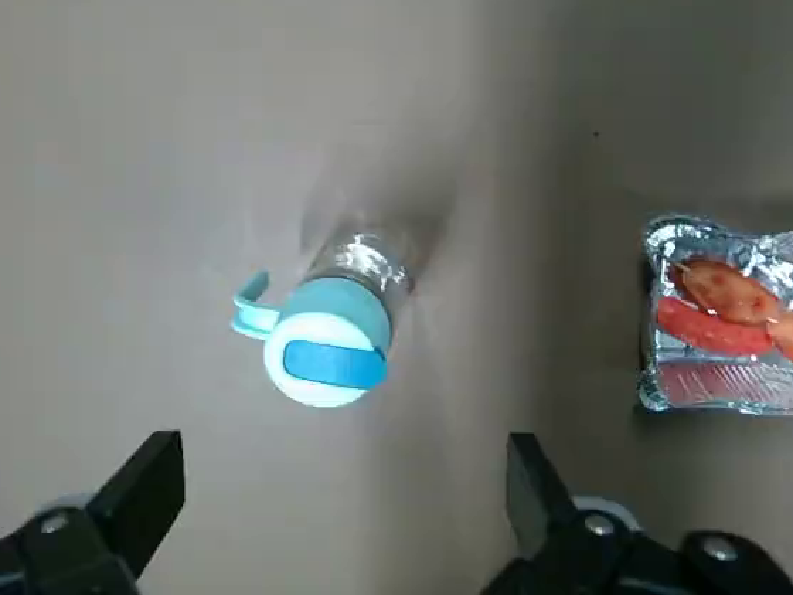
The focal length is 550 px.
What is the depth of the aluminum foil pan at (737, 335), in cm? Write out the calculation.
True span ≈ 14.7 cm
Edges: (733, 409), (738, 233)
Apparent span = √((738 - 733)² + (409 - 233)²) = 176 px
Distance from the camera = focal length × true span / apparent span = 550 × 14.7 / 176 = 45.9 cm
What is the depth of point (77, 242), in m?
0.49
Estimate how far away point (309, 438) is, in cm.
51.3
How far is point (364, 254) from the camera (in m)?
0.41
